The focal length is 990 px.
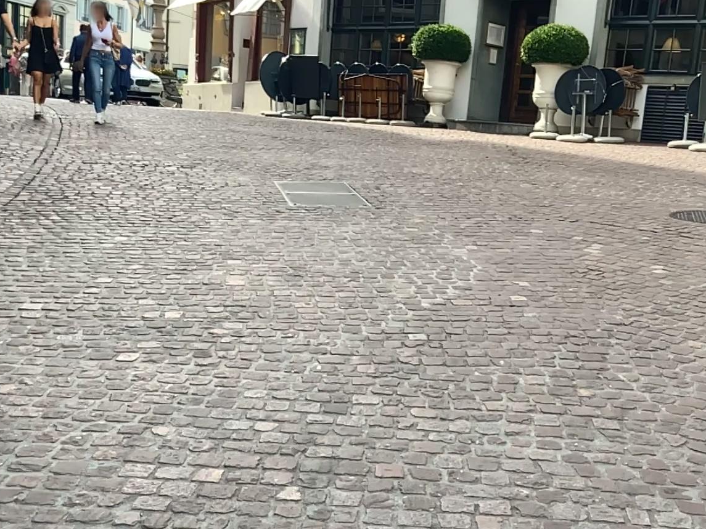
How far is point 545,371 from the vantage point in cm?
428

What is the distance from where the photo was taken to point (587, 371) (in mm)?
4295

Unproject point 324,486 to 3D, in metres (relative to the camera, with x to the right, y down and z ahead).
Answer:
(-0.09, 0.69, 3.02)

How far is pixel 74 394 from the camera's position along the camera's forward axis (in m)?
3.75

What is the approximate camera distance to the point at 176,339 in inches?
176

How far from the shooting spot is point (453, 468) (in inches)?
126

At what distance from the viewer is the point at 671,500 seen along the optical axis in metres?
3.00

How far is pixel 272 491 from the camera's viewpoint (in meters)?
2.98

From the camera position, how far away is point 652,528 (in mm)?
2806

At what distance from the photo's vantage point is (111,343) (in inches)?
172
